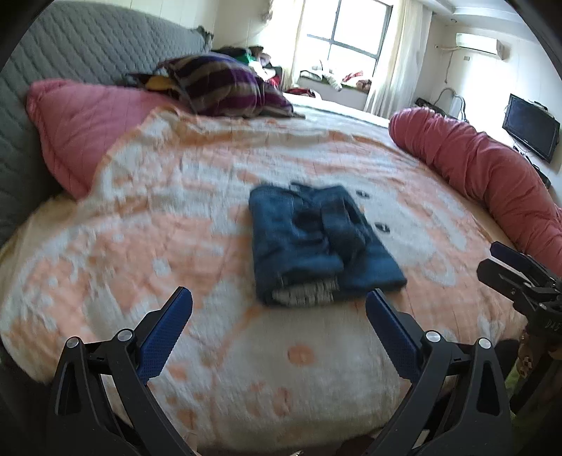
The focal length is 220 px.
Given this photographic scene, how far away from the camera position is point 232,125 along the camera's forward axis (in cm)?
55.9

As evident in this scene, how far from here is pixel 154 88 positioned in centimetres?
51.8

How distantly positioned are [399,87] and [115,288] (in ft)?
11.309

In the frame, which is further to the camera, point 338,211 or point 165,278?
point 338,211

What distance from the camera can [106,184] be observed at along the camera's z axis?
275 mm

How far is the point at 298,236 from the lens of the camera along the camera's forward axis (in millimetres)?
225

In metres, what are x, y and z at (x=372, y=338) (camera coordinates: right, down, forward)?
(0.100, 0.114, 0.195)

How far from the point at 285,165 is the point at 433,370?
48.6 centimetres

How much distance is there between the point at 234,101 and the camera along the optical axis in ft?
2.022

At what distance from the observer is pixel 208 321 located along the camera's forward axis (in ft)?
0.608

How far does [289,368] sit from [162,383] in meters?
0.113

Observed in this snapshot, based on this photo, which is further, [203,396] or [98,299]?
[98,299]

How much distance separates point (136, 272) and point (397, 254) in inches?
14.05

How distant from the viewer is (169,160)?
42.2 centimetres

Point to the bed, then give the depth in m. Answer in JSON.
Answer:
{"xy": [196, 196], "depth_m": 0.341}

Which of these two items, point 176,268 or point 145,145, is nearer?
point 176,268

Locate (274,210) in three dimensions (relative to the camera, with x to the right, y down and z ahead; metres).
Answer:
(-0.006, -0.025, 0.258)

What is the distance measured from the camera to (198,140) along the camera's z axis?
49.6 centimetres
